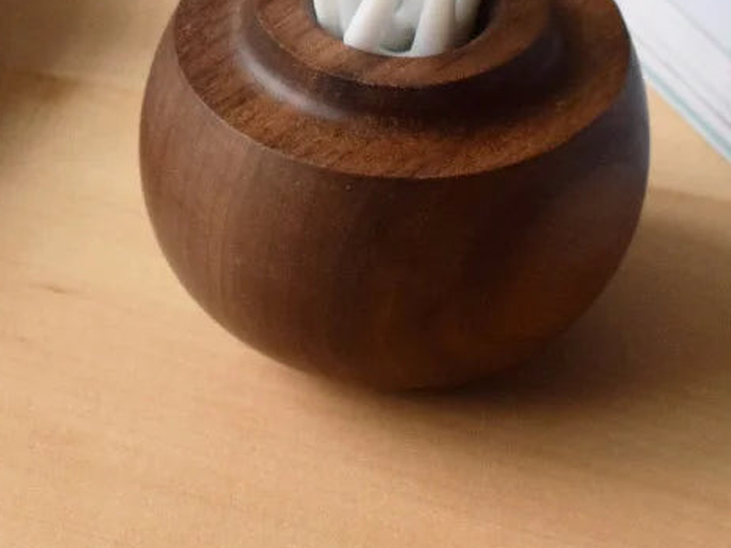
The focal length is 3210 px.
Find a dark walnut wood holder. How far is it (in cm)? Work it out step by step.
Pixel: (394, 167)
Edges: (145, 162), (643, 171)
Span in pixels = sqrt((643 - 145)^2 + (171 - 162)^2) = 498 px
Real span: about 6.8 cm
Depth = focal length * real span / span in pixels = 3210 * 6.8 / 498 = 43.8 cm
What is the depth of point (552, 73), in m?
0.441
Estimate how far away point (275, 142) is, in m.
0.434
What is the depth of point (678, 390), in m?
0.475
